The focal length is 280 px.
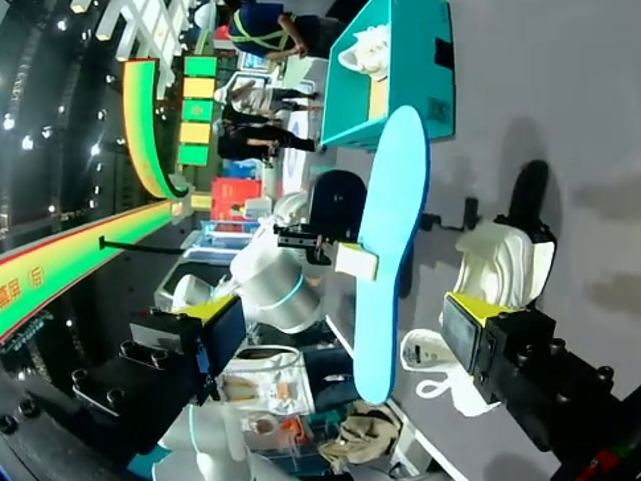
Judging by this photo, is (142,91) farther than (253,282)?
Yes

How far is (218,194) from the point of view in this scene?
7.102m

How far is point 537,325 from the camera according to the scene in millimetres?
62

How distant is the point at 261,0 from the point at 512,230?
10.313 feet

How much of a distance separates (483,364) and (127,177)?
807.2cm

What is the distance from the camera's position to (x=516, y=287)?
249 millimetres

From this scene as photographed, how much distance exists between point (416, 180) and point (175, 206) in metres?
8.067

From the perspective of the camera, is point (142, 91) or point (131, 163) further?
point (131, 163)

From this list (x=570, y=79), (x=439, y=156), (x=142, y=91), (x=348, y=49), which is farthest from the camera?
(x=142, y=91)

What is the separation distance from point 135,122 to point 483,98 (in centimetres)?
739.7

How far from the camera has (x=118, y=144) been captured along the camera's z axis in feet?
17.657

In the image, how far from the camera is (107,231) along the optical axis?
5.761 meters

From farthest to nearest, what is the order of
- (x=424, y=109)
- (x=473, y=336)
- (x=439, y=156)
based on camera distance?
(x=439, y=156) → (x=424, y=109) → (x=473, y=336)

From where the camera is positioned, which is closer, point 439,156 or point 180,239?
point 439,156

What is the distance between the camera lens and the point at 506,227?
26.0 cm

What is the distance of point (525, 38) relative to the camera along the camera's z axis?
23.5cm

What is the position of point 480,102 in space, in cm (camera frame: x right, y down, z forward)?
(25.3, -21.2, 35.1)

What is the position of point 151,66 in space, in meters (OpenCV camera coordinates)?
(-4.076, -3.780, 4.687)

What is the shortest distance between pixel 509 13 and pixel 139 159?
770.5 cm

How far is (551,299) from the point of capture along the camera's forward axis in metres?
0.253

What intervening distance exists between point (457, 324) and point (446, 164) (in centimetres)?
43.3

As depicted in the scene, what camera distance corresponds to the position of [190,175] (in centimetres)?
675.1

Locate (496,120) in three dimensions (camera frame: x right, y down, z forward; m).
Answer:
(0.260, -0.170, 0.326)
